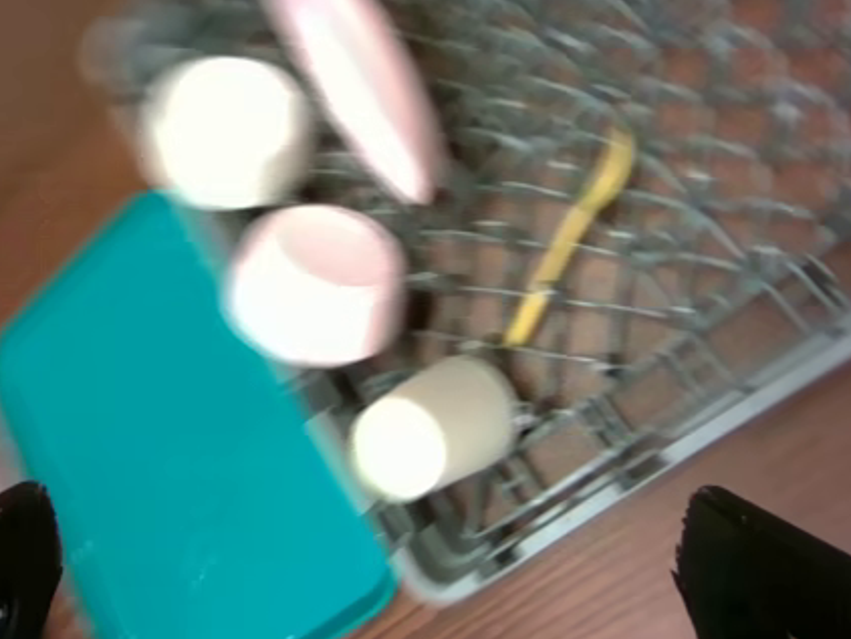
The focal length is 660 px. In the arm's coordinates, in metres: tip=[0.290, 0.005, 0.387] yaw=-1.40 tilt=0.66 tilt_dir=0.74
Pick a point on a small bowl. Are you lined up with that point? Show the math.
Small bowl: at (317, 269)
Where the gripper would land if lowered vertically: (587, 392)
Offset right in the picture: about -0.150 m
Offset up in the picture: about 0.077 m
Picture right, in the arm's axes = (cos(yaw), sin(yaw)) = (cos(-1.40), sin(-1.40)) = (0.170, -0.985)
Picture up, in the arm's axes = (-sin(yaw), cos(yaw)) = (0.985, 0.170)
Move = offset right * picture right + offset up * picture up = -0.150 * (0.170, -0.985) + 0.077 * (0.985, 0.170) = (0.050, 0.161) m
New position = tip + move = (0.290, 0.005) + (0.050, 0.161) = (0.340, 0.166) m
Length of the move = sqrt(0.050^2 + 0.161^2) = 0.169 m
Lined up (within 0.02 m)? 0.169 >= 0.02, so no
